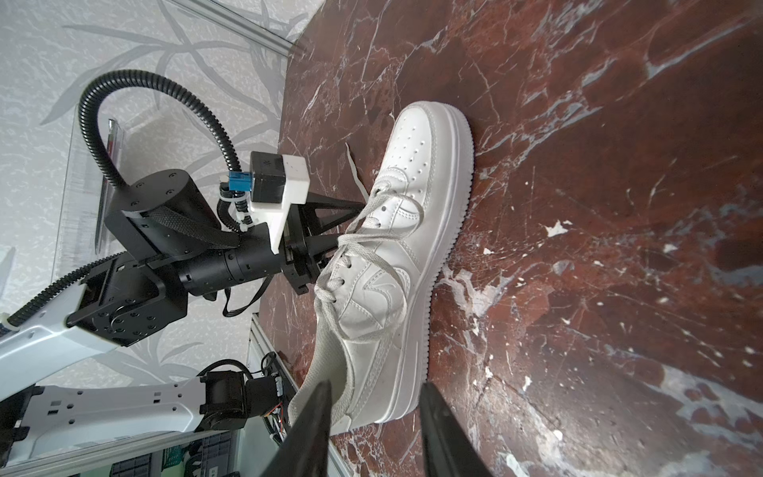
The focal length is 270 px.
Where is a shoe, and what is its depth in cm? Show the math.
Position in the image: (374, 284)
Edge pixels: (346, 430), (426, 102)
Span in the image = sqrt((426 - 346)**2 + (430 - 102)**2) = 338 px
Actual span ~ 25.7 cm
Distance from the camera = focal length * actual span / span in the image = 270 * 25.7 / 338 = 20.5 cm
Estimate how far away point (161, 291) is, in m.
0.258
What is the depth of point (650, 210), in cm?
14.3
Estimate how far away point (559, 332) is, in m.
0.172
